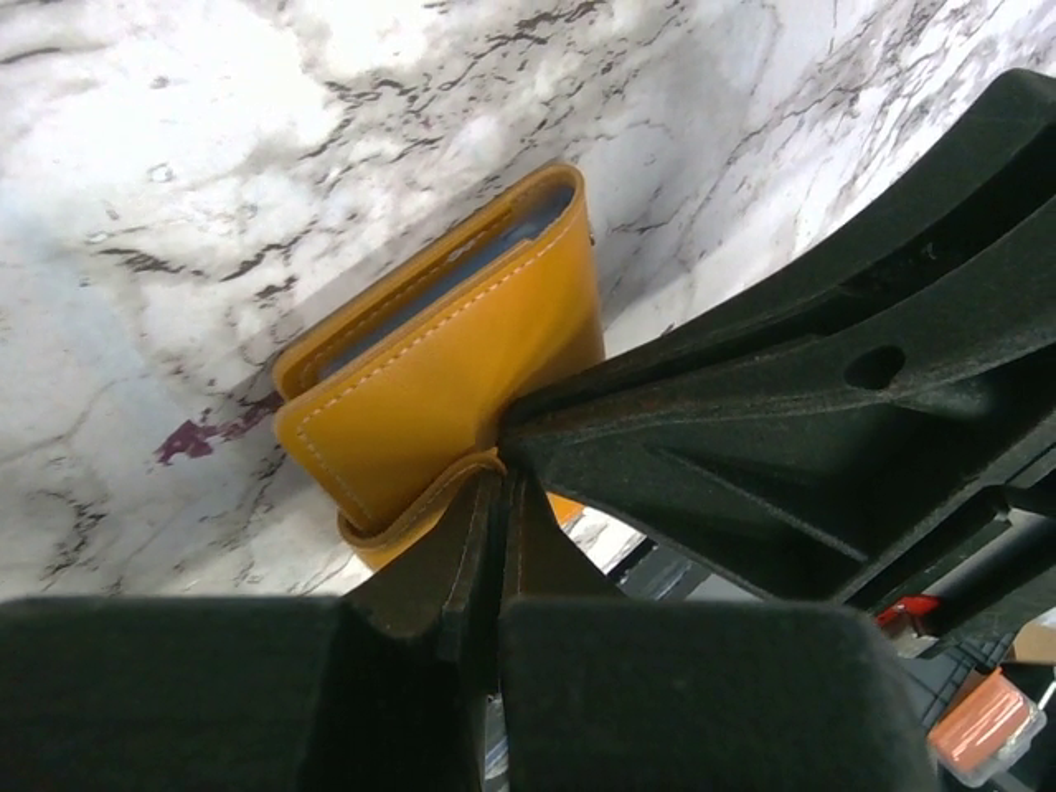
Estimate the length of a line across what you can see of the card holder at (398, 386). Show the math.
Actual span ≈ 7.4 cm
Edge pixels: (309, 472), (593, 268)
Apparent span = sqrt((593 - 309)^2 + (472 - 268)^2) = 350 px
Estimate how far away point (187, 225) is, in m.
0.093
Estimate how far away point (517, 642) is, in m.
0.033
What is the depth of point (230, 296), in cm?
10.4
